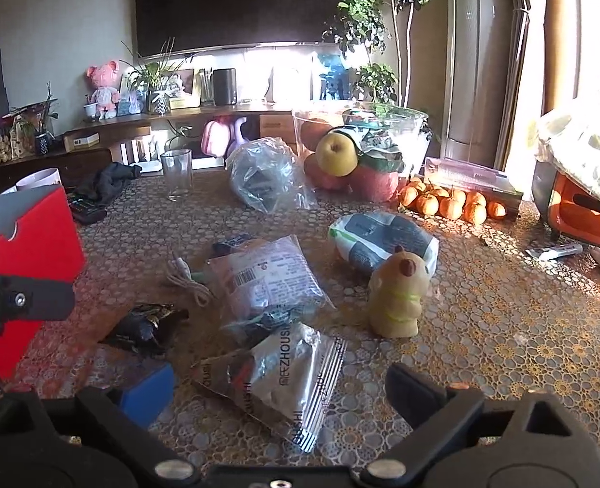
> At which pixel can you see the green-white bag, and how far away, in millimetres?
382,240, 382mm
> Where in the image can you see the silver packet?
285,377
